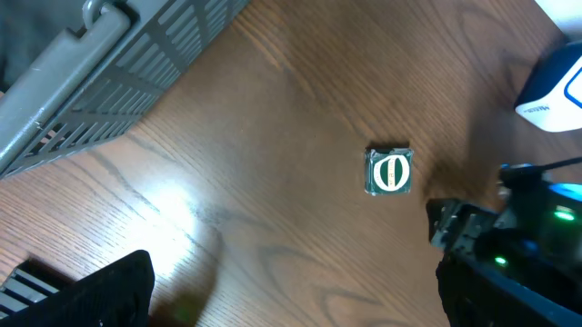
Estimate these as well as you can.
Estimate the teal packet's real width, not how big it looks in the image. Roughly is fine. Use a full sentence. The breadth of the teal packet is about 0.06 metres.
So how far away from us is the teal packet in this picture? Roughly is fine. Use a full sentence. The teal packet is at a depth of 0.41 metres.
